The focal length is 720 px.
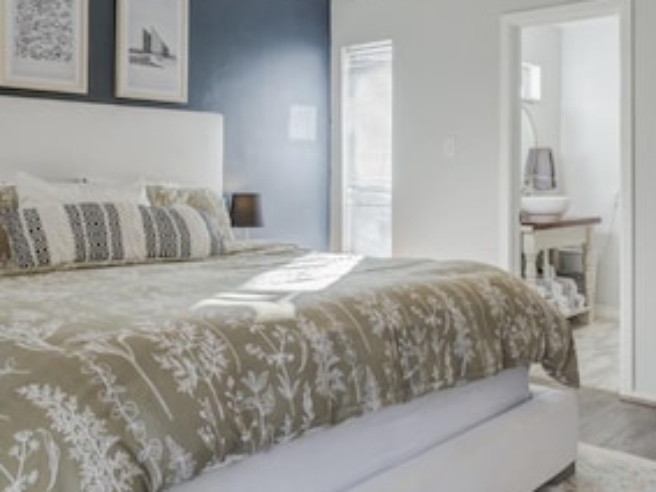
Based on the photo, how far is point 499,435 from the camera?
8.06 feet

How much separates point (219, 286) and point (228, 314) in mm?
550

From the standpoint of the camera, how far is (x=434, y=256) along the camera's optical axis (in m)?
4.82

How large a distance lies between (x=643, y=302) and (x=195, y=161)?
2619mm

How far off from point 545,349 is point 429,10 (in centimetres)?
281

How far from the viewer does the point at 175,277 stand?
2610 millimetres

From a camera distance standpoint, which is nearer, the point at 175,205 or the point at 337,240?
the point at 175,205

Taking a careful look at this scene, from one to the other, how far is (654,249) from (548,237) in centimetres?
119

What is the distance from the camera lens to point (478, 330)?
7.81ft

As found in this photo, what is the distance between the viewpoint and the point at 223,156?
4545mm

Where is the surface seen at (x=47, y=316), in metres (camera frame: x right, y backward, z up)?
(-0.70, -1.82, -0.17)

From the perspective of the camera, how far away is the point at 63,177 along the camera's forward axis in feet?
12.0

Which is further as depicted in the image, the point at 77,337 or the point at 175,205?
the point at 175,205

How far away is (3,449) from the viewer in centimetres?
138

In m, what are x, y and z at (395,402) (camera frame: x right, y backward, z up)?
(0.19, -2.05, -0.42)

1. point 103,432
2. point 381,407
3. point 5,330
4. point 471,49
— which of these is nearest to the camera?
point 103,432

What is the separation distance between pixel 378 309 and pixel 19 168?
2211 mm

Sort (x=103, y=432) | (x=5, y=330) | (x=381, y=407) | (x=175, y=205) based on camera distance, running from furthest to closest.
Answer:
(x=175, y=205) > (x=381, y=407) > (x=5, y=330) > (x=103, y=432)

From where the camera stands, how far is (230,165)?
4.64m

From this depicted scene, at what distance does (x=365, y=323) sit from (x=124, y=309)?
65 centimetres

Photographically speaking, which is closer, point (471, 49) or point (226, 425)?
point (226, 425)

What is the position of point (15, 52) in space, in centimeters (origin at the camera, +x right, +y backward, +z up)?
(-158, -354, 98)

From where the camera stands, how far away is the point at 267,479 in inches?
71.1
